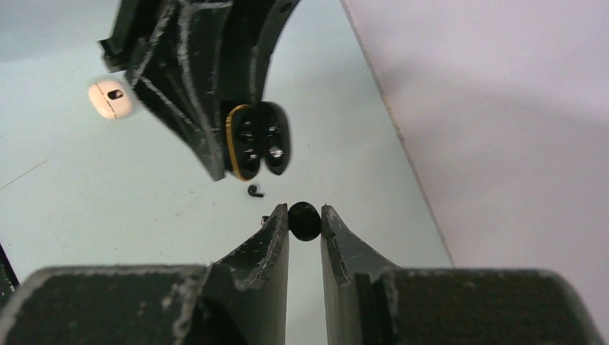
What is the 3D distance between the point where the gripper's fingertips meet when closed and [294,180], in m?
0.42

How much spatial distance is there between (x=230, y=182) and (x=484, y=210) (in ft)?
1.75

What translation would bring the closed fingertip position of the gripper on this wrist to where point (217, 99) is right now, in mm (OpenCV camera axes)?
(-51, -60, 27)

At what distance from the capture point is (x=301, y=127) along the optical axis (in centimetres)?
59.9

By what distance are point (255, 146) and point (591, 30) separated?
0.54 m

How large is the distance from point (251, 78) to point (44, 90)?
0.38m

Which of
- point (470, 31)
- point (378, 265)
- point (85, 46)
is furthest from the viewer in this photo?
point (470, 31)

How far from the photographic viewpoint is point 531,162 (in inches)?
22.18

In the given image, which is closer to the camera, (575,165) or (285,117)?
(285,117)

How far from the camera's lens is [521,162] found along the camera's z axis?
0.57 metres

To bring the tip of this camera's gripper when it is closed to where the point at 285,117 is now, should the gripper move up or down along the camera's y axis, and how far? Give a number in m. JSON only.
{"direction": "up", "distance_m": 0.054}

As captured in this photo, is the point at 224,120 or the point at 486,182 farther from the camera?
the point at 486,182

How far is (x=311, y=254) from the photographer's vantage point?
55.8 centimetres

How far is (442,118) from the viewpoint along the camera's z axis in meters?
0.66

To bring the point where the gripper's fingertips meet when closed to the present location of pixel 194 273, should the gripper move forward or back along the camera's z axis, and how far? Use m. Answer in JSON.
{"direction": "back", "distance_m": 0.116}

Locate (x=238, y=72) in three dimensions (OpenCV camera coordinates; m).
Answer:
(-0.042, -0.062, 0.188)

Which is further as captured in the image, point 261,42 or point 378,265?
point 261,42

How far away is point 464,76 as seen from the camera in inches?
23.54

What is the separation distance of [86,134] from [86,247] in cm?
15.1

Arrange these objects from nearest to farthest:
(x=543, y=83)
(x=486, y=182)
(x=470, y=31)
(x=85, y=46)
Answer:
(x=85, y=46) < (x=543, y=83) < (x=470, y=31) < (x=486, y=182)

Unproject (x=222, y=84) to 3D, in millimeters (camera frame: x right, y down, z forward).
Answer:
(-52, -56, 192)

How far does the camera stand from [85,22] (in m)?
0.44

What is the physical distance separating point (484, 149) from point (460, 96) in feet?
0.38

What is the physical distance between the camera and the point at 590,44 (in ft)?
1.48

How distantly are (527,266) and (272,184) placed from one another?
55.2 cm

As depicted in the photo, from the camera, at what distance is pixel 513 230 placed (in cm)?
63.0

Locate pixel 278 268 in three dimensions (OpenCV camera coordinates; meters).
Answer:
(-0.007, 0.023, 0.076)
